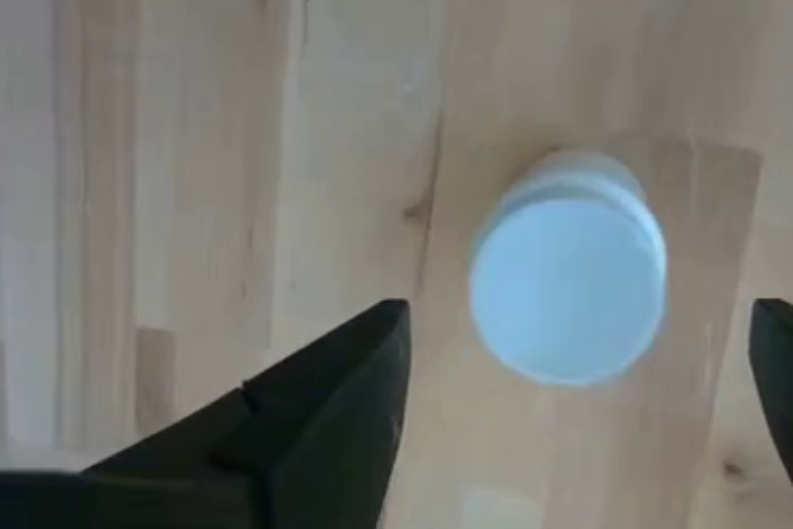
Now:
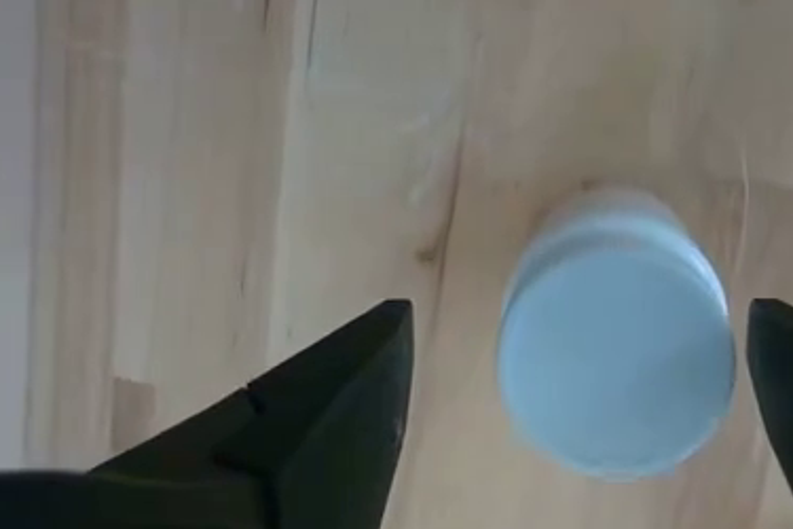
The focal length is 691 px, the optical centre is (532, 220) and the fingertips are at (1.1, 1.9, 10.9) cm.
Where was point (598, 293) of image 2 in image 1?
[554, 236]
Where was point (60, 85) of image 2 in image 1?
[76, 66]
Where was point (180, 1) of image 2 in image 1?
out of view
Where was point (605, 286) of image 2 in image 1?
[560, 231]
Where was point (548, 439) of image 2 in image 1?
[515, 355]
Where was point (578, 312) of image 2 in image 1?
[538, 251]
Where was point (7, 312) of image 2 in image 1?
[36, 273]
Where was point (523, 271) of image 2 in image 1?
[495, 223]
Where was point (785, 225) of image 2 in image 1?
[728, 183]
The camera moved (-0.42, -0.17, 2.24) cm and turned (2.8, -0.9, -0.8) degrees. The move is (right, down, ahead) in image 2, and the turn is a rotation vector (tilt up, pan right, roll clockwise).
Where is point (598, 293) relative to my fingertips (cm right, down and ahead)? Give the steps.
Match in image 1: (554, 236)
Lens distortion: small
Without the rotation = (554, 236) rotated by (-2.8, 0.9, 0.8) degrees = (564, 270)
Shift in x = 564 - 598 = -34 px
Pixels from centre = 564 - 532 = 32 px
Depth = (focal length * move right - pixels from centre * move ahead) / shift = (691 * (-0.42) - 32 * 2.24) / (-34) = (-290.22 - 71.68) / (-34) = -361.9 / (-34) = 10.6 cm
Right of the camera = (x - centre x) * depth / focal length = (598 - 532) * 10.6 / 691 = 1.0 cm
Down from the camera = (y - centre y) * depth / focal length = (293 - 220) * 10.6 / 691 = 1.1 cm
From the fingertips = (right, down, depth) - fingertips = (1.0, 1.1, 10.6) - (1.1, 1.9, 10.9) = (-0.1, -0.8, -0.3) cm
Would closing now pinch that exact spot? yes
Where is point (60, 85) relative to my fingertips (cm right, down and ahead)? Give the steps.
Match in image 1: (76, 66)
Lens distortion: small
Without the rotation = (76, 66) rotated by (-2.8, 0.9, 0.8) degrees = (98, 96)
Shift in x = 98 - 60 = 38 px
Pixels from centre = 98 - 532 = -434 px
Depth = (focal length * move right - pixels from centre * move ahead) / shift = (691 * (-0.42) - (-434) * 2.24) / 38 = (-290.22 - (-972.16)) / 38 = 681.94 / 38 = 17.9 cm
Right of the camera ≈ -12.4 cm
Down from the camera ≈ -3.5 cm
From the fingertips = (right, down, depth) - fingertips = (-12.4, -3.5, 17.9) - (1.1, 1.9, 10.9) = (-13.5, -5.4, 7.0) cm
Would closing now pinch that exact spot? no
